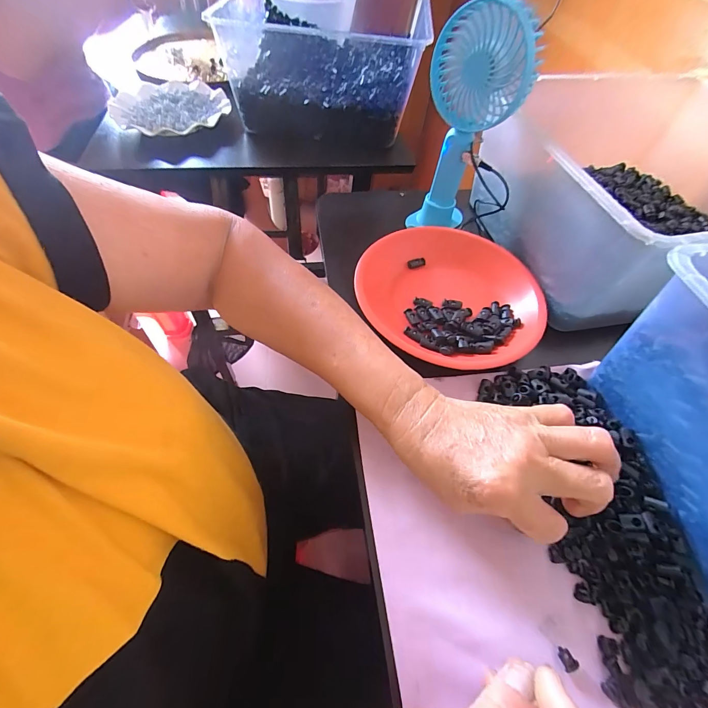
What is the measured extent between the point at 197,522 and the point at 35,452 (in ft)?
0.323

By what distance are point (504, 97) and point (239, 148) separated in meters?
0.401

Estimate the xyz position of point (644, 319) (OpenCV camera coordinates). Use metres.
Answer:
(0.218, -0.026, 0.273)

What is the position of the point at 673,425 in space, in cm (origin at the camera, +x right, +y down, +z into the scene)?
(22.5, 5.0, 26.0)

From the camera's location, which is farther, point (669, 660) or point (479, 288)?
point (479, 288)

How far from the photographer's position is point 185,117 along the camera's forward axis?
0.537 m

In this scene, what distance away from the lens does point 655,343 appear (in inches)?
10.38

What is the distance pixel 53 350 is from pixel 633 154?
690 mm

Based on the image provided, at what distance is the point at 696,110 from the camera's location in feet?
1.459

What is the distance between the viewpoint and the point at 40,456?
0.141m

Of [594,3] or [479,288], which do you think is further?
[594,3]

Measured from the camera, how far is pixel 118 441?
6.61 inches

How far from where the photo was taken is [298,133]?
0.549 metres

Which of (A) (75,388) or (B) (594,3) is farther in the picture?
(B) (594,3)

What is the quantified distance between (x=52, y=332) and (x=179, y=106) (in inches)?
23.29

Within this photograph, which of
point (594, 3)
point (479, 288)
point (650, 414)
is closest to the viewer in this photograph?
point (650, 414)

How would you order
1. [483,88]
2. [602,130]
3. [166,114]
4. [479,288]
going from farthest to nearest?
[166,114] → [602,130] → [479,288] → [483,88]

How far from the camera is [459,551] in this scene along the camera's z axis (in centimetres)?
26.3

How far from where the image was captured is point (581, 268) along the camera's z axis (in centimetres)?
33.4

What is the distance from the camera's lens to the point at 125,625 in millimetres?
157

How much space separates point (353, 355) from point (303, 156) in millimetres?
434

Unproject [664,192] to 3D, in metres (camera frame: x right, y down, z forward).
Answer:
(0.413, -0.217, 0.479)

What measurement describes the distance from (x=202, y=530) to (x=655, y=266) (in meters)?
0.375
